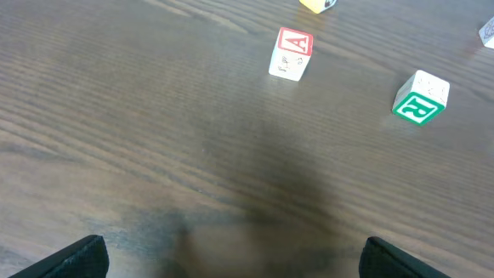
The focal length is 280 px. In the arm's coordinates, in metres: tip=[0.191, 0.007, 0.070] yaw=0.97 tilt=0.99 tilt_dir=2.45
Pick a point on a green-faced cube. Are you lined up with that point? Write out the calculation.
Green-faced cube: pixel (423, 93)
Going straight down, the gripper lands at: (210, 277)
Gap right in the image ≈ 0.167 m
Gap up in the image ≈ 0.139 m
Image right, in the arm's axes = (cos(yaw), sin(yaw)) = (cos(0.97), sin(0.97)) = (0.565, 0.825)
Image up, in the arm's axes = (-sin(yaw), cos(yaw)) = (-0.825, 0.565)
Move = gap right * image right + gap up * image up = 0.167 * (0.565, 0.825) + 0.139 * (-0.825, 0.565) = (-0.020, 0.216) m
New position = tip + move = (0.191, 0.007) + (-0.020, 0.216) = (0.171, 0.223) m
Length of the move = sqrt((-0.020)^2 + 0.216^2) = 0.217 m
Lined up (within 0.02 m)? 0.217 >= 0.02, so no
